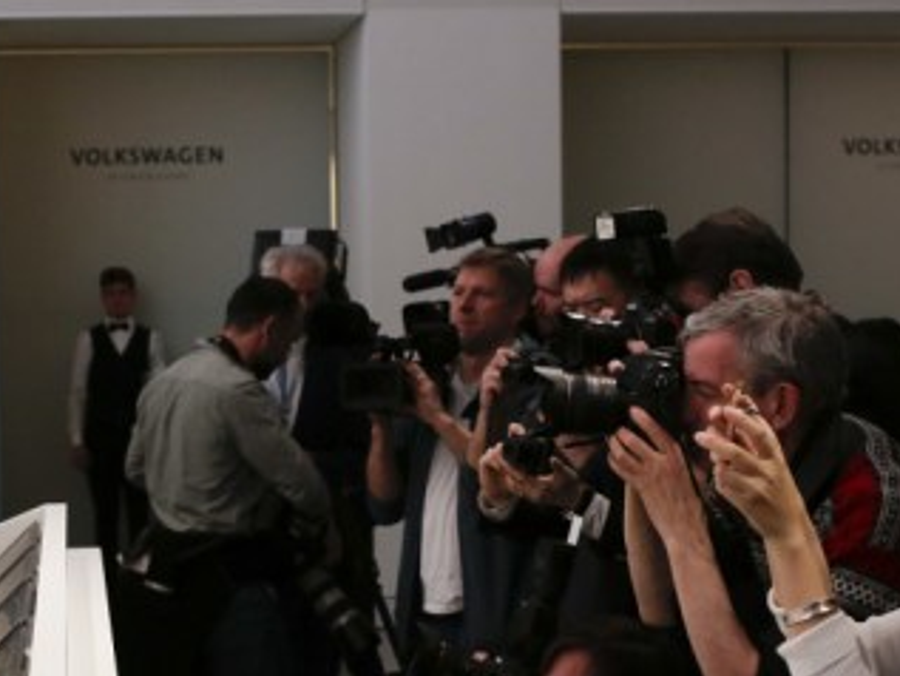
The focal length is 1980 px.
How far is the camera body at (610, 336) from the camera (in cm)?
308.4
